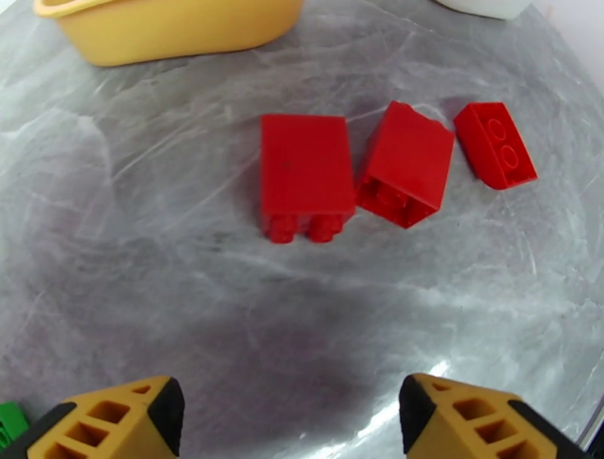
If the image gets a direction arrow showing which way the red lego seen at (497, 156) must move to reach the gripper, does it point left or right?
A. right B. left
B. left
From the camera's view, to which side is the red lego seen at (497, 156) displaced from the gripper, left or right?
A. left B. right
B. right
